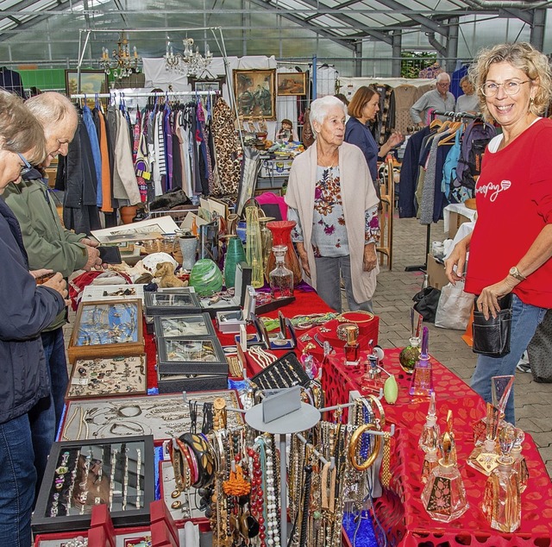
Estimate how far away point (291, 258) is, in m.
3.086
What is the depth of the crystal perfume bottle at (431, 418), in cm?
149.0
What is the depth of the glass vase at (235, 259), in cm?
312.1
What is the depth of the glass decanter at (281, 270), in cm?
298.2
